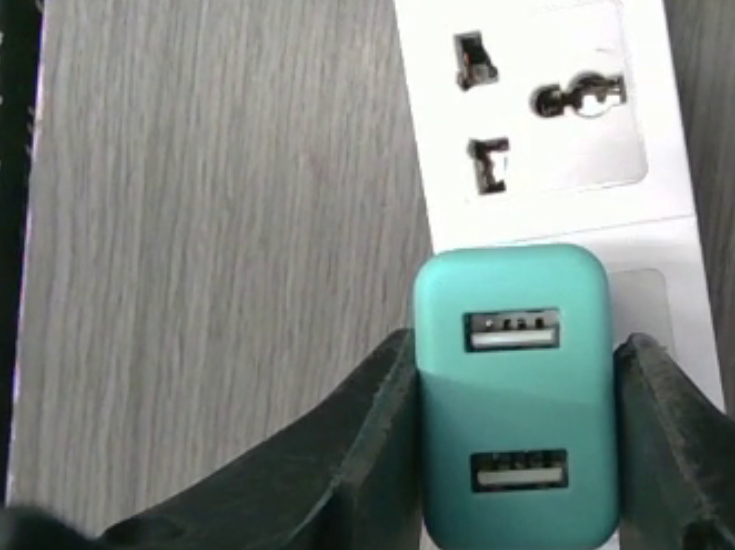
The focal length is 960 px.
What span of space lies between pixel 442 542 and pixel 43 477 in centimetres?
15.5

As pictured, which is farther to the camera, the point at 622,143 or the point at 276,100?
the point at 276,100

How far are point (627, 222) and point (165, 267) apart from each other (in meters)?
0.11

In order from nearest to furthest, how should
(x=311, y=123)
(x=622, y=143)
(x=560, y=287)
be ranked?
(x=560, y=287) → (x=622, y=143) → (x=311, y=123)

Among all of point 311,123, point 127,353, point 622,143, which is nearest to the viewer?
point 622,143

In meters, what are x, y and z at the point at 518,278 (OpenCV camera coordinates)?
(0.020, 0.000, 0.122)

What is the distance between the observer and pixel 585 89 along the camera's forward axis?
16.8 cm

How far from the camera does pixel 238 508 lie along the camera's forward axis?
8.3 centimetres

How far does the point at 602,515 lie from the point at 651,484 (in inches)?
1.08

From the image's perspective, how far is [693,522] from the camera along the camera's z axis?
0.243 feet

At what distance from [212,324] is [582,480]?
130 millimetres

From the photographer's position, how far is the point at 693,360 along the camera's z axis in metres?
0.17

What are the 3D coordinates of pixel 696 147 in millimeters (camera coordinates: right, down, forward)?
(70, -27, 195)

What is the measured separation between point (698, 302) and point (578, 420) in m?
0.06

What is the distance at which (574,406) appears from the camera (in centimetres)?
12.0

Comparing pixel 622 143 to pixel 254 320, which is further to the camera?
pixel 254 320

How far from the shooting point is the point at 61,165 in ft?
0.79

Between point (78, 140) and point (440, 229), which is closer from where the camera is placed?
point (440, 229)

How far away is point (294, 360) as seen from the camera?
22.9cm

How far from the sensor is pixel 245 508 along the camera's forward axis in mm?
83

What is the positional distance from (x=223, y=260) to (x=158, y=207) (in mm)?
20

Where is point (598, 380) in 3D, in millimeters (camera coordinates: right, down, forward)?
(30, 13, 120)

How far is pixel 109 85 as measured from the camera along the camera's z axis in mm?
233
